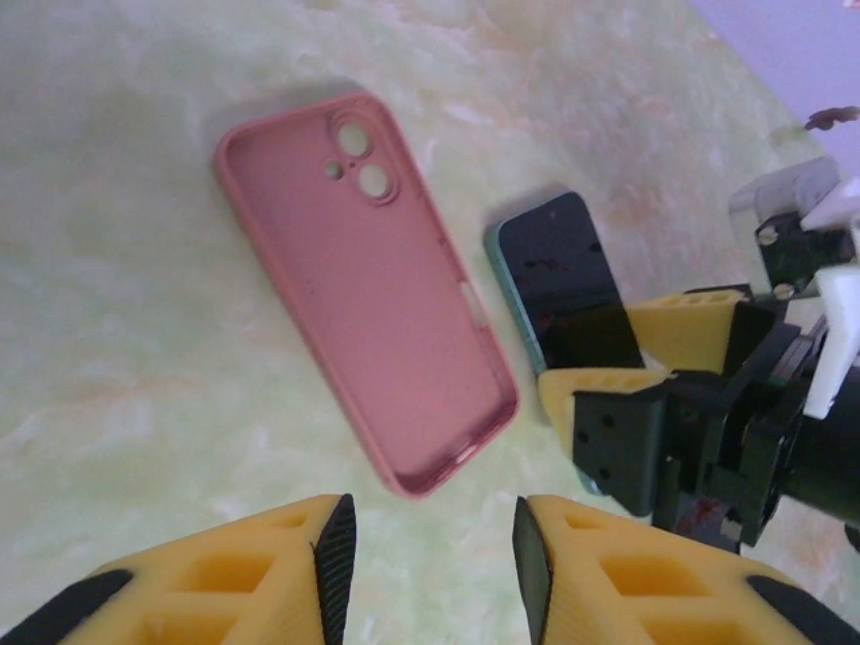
For the pink case at (x=364, y=297), what's the left/right correction for the gripper? Use a full sentence.
Answer: Compared with the fingertips, the pink case at (x=364, y=297) sits off to the side by 2.9 cm left.
distance camera the pink case at (x=364, y=297)
Use a full sentence.
Answer: The image puts the pink case at (x=364, y=297) at a depth of 20.6 cm.
